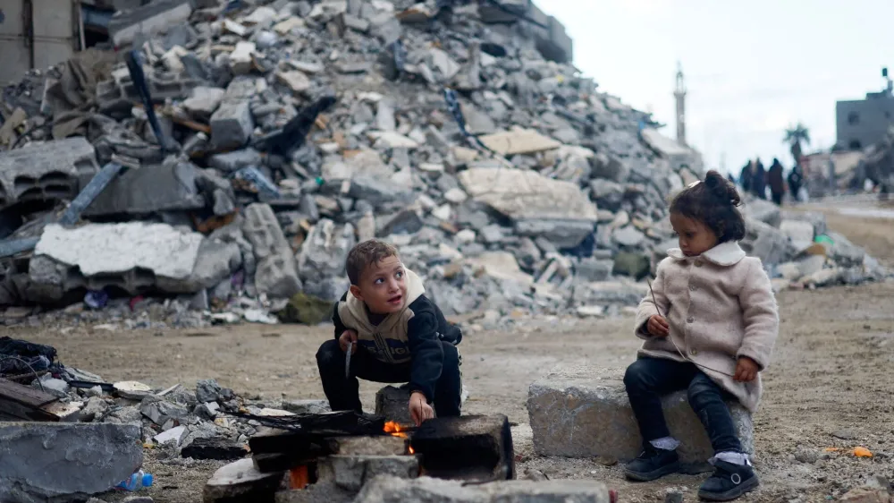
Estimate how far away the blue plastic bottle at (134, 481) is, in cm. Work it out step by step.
Endpoints: (116, 487), (153, 476)
Real size ≈ 17.0 cm
Size in pixels = √((153 - 116)² + (487 - 476)²) = 39 px
Focal length ≈ 780 px
Depth = focal length · real size / size in pixels = 780 · 17.0 / 39 = 340.0 cm
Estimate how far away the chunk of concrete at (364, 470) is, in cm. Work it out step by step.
Endpoints: (316, 472), (417, 472)
Real size ≈ 34.1 cm
Size in pixels = 417 - 316 = 101 px
Depth = focal length · real size / size in pixels = 780 · 34.1 / 101 = 263.3 cm
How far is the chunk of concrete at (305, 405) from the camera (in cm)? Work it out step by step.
Endpoints: (281, 407), (329, 405)
Real size ≈ 28.9 cm
Size in pixels = √((329 - 281)² + (407 - 405)²) = 48 px
Depth = focal length · real size / size in pixels = 780 · 28.9 / 48 = 469.6 cm
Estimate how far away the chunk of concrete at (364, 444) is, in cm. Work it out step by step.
Endpoints: (331, 445), (407, 445)
Real size ≈ 26.8 cm
Size in pixels = 407 - 331 = 76 px
Depth = focal length · real size / size in pixels = 780 · 26.8 / 76 = 275.1 cm
